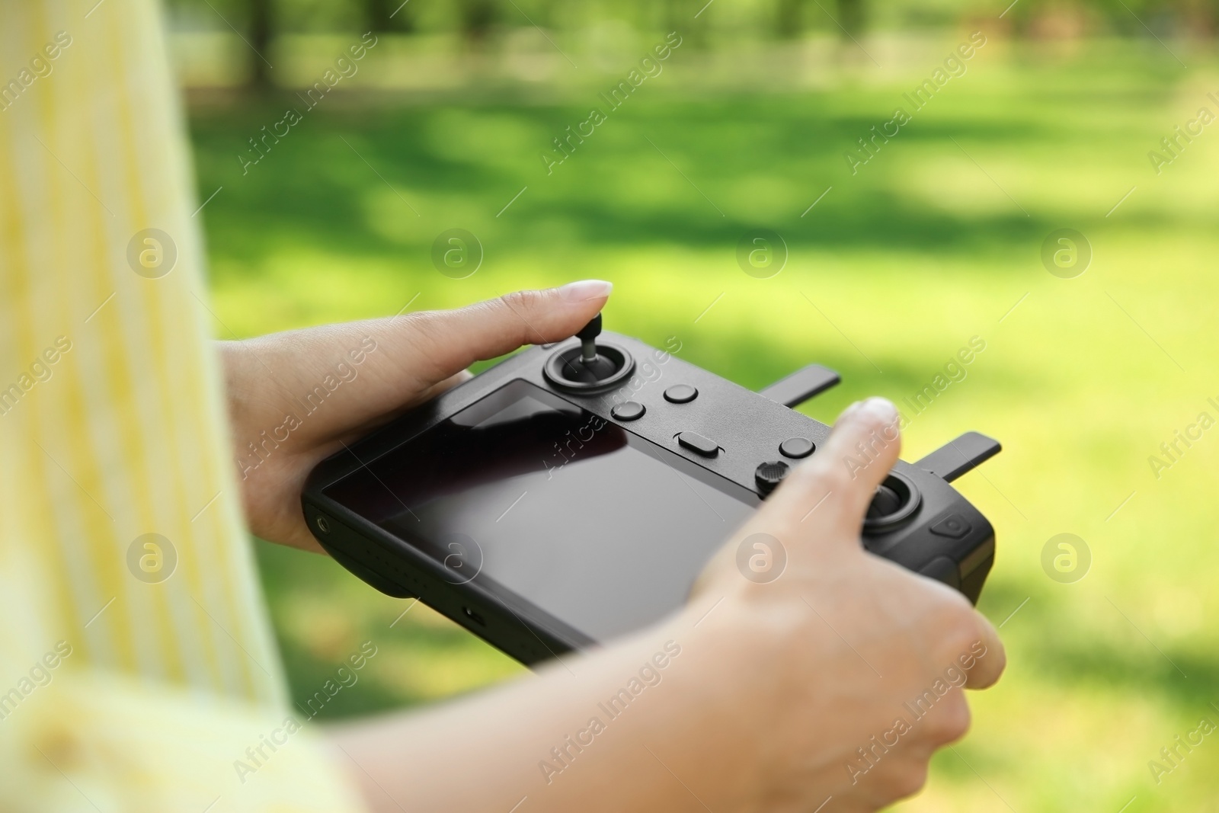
Give me a length estimate for the drone controller located at (605, 490).
Answer:
6.8 inches.
How far is the drone controller located at (605, 490) from where the picture was taken?
Answer:
16.3 inches.
Find the distance between the drone controller located at (605, 490) and the controller touchscreen located at (552, 508).
Answer:
0.5 inches.
